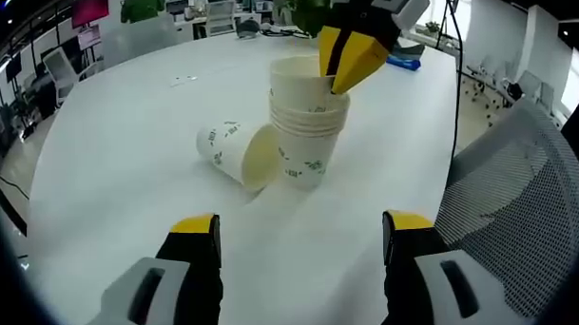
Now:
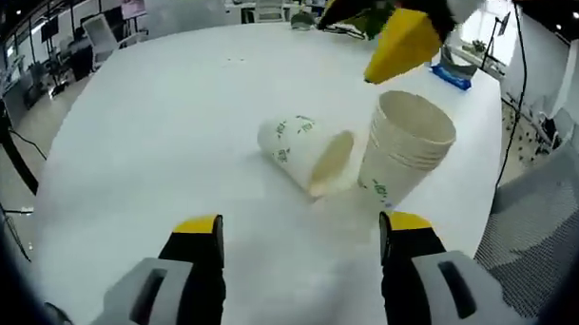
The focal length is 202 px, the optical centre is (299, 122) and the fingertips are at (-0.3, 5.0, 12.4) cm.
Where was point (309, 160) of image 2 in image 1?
[238, 158]
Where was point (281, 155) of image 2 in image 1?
[216, 159]
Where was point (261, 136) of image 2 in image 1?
[199, 146]
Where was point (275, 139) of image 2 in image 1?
[209, 146]
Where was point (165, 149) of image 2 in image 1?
[128, 170]
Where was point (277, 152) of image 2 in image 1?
[213, 157]
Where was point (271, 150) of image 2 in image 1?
[210, 156]
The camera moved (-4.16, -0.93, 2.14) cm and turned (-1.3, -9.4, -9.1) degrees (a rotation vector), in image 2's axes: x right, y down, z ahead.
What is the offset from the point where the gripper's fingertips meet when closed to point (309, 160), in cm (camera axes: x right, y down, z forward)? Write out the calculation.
Same point in image 1: (238, 158)
Lens distortion: too large to triangulate
Depth ≈ 17.4 cm
Right of the camera = (x - centre x) * depth / focal length = (309 - 299) * 17.4 / 202 = 0.9 cm
Down from the camera = (y - centre y) * depth / focal length = (160 - 122) * 17.4 / 202 = 3.3 cm
Offset = (right, down, depth) - fingertips = (0.9, 3.3, 17.4) - (-0.3, 5.0, 12.4) = (1.2, -1.7, 5.0) cm
Between the fingers? no
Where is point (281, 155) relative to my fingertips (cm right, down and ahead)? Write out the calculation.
Same point in image 1: (216, 159)
Lens distortion: too large to triangulate
Depth ≈ 19.4 cm
Right of the camera = (x - centre x) * depth / focal length = (281 - 299) * 19.4 / 202 = -1.7 cm
Down from the camera = (y - centre y) * depth / focal length = (155 - 122) * 19.4 / 202 = 3.2 cm
Offset = (right, down, depth) - fingertips = (-1.7, 3.2, 19.4) - (-0.3, 5.0, 12.4) = (-1.4, -1.8, 7.0) cm
Between the fingers? no
